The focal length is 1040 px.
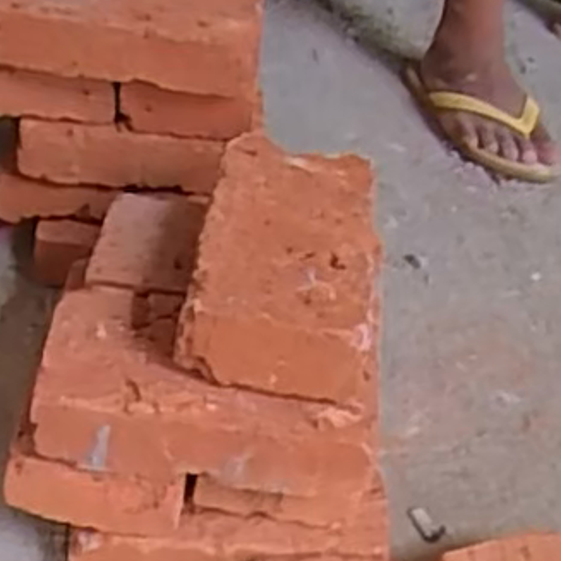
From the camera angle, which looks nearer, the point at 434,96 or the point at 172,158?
the point at 172,158

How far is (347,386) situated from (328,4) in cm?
77.3

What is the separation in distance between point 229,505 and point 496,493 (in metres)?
0.208

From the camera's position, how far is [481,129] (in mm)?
1024

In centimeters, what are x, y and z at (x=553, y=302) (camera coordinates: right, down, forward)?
(23.1, 1.8, 89.2)

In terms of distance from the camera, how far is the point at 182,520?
0.629 metres

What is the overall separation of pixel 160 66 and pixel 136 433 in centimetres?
26.4

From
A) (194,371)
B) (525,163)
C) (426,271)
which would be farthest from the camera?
(525,163)

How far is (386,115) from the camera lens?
1.060 meters

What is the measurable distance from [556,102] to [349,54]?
236 mm

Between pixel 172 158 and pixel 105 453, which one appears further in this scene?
pixel 172 158

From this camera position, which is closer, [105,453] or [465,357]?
[105,453]

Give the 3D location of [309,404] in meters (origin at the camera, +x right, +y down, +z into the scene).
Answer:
(0.016, 0.067, 0.577)

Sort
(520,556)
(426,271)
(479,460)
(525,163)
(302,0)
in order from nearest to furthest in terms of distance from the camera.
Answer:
(520,556), (479,460), (426,271), (525,163), (302,0)

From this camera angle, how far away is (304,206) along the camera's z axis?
62.4 cm

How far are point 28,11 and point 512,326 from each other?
0.458m

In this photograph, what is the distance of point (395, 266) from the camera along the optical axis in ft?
2.988

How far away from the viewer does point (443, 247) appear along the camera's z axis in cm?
92.8

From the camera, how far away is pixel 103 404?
1.854 ft

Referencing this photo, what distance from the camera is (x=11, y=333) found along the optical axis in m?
0.799

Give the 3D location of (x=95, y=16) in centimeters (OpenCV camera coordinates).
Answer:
(-12.5, -17.8, 69.0)

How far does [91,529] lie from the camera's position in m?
0.622

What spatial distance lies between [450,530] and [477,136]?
44.9 cm
